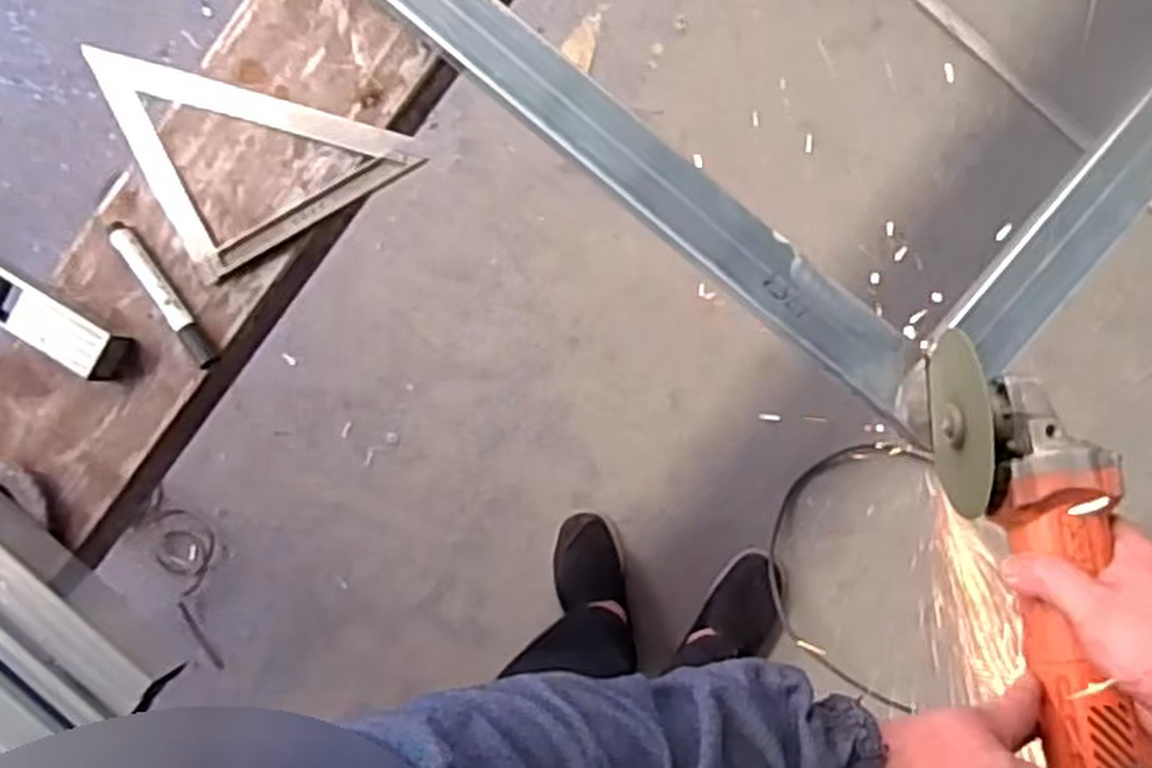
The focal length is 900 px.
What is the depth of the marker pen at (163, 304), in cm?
68.1
